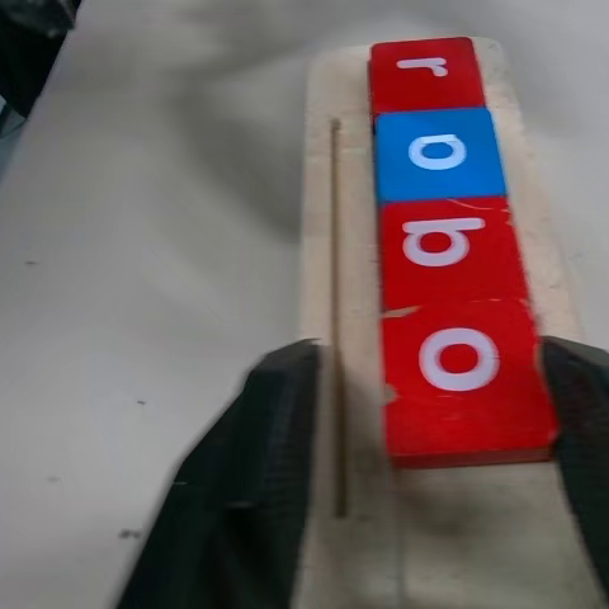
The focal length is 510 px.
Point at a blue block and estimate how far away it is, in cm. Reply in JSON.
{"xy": [459, 165], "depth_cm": 12.4}
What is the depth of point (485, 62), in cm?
15.4
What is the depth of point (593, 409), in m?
0.079
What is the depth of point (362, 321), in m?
0.114
